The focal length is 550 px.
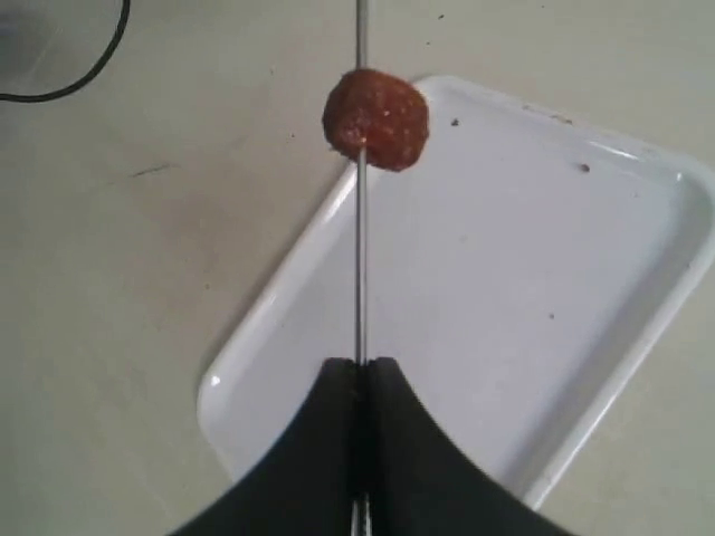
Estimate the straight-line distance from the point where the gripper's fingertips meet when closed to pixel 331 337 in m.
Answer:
0.196

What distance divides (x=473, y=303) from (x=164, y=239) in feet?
0.860

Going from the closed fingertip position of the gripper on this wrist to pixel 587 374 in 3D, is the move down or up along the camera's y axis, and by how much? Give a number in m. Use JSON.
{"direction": "down", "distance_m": 0.021}

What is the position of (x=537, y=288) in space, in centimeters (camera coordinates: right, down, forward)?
(8.6, 2.0, 26.1)

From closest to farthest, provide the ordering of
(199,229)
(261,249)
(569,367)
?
(569,367) → (261,249) → (199,229)

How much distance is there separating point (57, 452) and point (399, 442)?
0.419 meters

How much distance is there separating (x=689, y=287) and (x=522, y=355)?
2.90 inches

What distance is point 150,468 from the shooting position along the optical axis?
35.7 cm

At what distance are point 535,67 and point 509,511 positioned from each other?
28.4 cm

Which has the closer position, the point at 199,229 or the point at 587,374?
the point at 587,374

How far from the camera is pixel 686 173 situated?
240 millimetres

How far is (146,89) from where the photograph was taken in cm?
52.5

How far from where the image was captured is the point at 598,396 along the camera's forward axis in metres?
0.227

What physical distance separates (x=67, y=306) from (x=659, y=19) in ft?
1.545

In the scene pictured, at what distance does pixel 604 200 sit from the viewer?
25.8 cm

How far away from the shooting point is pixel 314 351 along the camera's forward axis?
31.8 cm

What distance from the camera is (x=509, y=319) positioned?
263mm

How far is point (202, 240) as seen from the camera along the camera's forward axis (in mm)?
408

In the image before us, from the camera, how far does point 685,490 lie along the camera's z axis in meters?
0.208

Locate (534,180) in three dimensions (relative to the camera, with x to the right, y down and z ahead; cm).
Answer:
(9.1, -3.4, 28.1)

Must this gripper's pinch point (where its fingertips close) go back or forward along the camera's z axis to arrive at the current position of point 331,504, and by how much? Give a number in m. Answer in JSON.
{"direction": "back", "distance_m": 0.054}

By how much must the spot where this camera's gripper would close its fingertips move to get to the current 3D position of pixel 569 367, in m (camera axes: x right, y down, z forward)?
(0.092, 0.020, 0.122)

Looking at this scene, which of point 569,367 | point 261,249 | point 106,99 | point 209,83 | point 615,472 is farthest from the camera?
point 106,99

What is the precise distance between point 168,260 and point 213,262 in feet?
0.167

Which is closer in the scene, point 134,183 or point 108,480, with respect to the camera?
point 108,480

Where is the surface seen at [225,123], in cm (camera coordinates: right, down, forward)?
(-10.4, -9.8, 44.1)
